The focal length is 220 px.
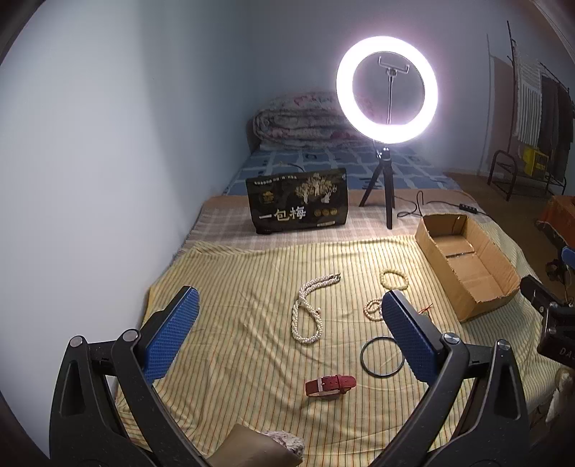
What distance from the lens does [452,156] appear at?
1.62 meters

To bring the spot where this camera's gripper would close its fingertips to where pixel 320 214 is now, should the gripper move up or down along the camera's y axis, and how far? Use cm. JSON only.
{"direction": "up", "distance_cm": 6.3}

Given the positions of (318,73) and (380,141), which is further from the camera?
(318,73)

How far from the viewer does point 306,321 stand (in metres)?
0.34

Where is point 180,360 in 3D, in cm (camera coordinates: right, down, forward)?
(-17.5, 21.8, 28.0)

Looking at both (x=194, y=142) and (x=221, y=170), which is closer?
(x=194, y=142)

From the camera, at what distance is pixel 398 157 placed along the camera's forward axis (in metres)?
1.06

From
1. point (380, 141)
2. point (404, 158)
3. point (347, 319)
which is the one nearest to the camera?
point (347, 319)

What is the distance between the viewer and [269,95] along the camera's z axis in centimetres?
140.6

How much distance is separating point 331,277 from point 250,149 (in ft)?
3.40

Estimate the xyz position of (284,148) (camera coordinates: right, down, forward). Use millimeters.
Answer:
(-19, -450, 1226)

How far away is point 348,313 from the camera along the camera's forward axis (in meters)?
0.35

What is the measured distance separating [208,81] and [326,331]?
852 millimetres

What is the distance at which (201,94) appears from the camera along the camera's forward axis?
0.61 meters

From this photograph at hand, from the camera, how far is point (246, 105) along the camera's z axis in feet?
3.71

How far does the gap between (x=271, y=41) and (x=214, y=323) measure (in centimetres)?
170.5

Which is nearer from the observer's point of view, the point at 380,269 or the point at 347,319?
the point at 347,319

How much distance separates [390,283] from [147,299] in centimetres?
50.0

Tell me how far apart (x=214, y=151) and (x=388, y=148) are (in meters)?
0.60

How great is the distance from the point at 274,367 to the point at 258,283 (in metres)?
0.17

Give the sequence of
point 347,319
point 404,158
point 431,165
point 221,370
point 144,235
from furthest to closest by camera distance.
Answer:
point 404,158, point 431,165, point 144,235, point 347,319, point 221,370

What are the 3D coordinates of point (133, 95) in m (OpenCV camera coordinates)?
(-0.321, -0.271, 0.314)

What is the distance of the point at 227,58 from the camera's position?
79.0 centimetres

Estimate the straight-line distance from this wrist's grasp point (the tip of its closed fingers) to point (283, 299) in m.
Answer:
0.27

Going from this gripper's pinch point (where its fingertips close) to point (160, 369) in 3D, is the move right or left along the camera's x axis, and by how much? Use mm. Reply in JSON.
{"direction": "left", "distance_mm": 49}

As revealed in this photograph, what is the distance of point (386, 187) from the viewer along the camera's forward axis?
1.716 ft

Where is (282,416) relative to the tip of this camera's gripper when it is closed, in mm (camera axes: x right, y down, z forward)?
(-7, 220, 85)
